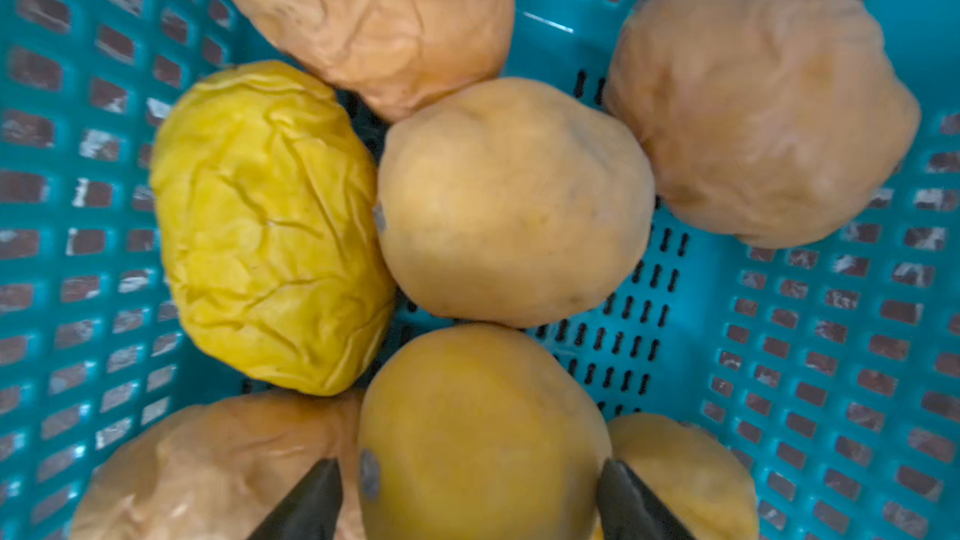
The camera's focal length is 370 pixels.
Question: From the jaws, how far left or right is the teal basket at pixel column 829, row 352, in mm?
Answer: Approximately 122 mm to the right.

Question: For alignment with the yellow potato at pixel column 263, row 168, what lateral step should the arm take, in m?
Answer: My estimate is 0.05 m to the left.

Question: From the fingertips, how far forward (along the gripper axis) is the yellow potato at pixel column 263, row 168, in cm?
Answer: Close to 2 cm.

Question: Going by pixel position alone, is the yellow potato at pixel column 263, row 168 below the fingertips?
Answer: No.

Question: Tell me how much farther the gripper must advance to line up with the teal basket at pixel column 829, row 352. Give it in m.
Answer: Approximately 0.04 m.

